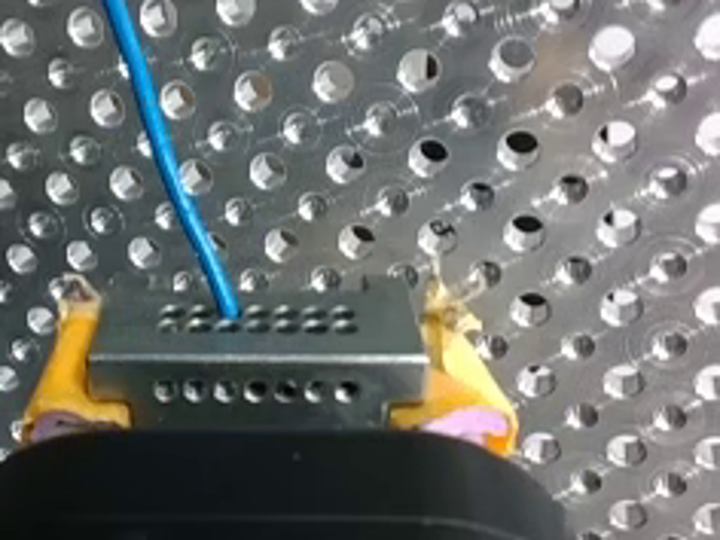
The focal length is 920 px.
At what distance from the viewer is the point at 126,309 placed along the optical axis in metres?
0.129

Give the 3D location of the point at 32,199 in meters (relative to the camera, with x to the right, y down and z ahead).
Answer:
(-0.091, -0.020, 0.249)

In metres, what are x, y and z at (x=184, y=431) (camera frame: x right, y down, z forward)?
(-0.017, 0.016, 0.090)

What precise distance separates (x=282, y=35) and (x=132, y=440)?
0.476 ft

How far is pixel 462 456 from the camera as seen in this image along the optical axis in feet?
0.295

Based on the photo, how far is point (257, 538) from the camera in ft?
0.255

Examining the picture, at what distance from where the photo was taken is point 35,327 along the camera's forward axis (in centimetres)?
26.9

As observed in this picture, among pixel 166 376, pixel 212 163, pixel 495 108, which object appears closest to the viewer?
pixel 166 376

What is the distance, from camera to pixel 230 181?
0.764 feet

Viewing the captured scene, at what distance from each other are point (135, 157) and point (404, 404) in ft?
0.446

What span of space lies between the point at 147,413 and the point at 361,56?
117 mm

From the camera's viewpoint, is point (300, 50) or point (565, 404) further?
point (565, 404)

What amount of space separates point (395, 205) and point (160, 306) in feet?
0.346

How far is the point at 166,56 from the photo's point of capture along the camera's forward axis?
223mm

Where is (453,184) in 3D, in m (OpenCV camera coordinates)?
(0.022, -0.020, 0.221)

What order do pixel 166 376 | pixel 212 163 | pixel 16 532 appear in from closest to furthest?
pixel 16 532
pixel 166 376
pixel 212 163

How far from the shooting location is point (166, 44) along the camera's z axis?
221mm

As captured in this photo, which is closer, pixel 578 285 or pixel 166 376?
pixel 166 376

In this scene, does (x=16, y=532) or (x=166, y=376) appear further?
(x=166, y=376)

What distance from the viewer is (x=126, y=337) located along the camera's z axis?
0.123 m

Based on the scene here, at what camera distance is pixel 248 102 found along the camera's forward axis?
223 millimetres
